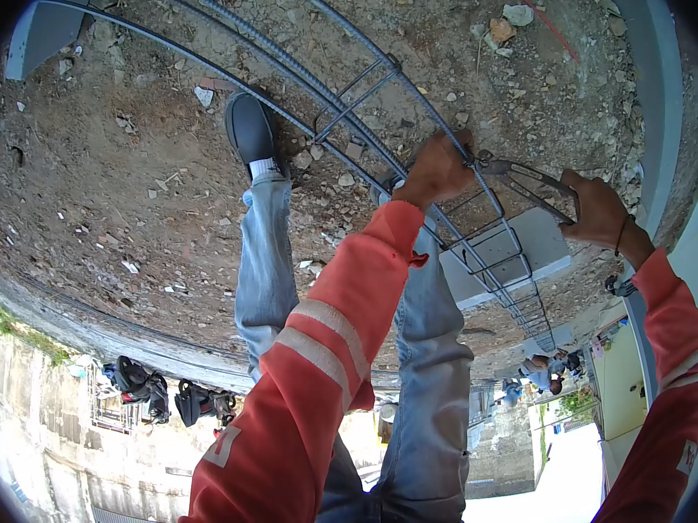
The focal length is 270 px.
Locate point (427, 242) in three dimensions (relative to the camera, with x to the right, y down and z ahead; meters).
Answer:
(0.150, -0.036, 0.498)

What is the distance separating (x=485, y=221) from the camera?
781mm

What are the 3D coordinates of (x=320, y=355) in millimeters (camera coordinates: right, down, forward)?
(-22, 71, 194)

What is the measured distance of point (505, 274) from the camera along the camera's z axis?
2.356 feet

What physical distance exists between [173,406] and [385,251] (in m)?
7.85

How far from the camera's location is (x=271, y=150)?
1.633 ft

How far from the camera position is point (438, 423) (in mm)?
313

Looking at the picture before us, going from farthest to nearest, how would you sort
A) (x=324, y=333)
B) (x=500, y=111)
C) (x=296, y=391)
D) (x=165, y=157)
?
(x=165, y=157) > (x=500, y=111) > (x=324, y=333) > (x=296, y=391)

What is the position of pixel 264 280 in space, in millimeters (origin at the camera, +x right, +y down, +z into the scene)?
(-144, 32, 440)

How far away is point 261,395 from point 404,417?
0.915ft

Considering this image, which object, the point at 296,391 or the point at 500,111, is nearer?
the point at 296,391

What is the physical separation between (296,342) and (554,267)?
766mm

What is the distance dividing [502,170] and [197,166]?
652 mm

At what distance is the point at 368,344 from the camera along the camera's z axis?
24.1 centimetres

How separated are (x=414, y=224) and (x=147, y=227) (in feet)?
3.01

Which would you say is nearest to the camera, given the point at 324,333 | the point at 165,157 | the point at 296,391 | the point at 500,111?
the point at 296,391

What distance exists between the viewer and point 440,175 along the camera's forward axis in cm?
31.6

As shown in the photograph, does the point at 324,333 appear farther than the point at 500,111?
No

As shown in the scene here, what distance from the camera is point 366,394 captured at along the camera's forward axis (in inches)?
9.98

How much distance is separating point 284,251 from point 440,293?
288mm

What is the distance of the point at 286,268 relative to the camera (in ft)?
1.54

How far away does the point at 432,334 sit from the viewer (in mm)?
419
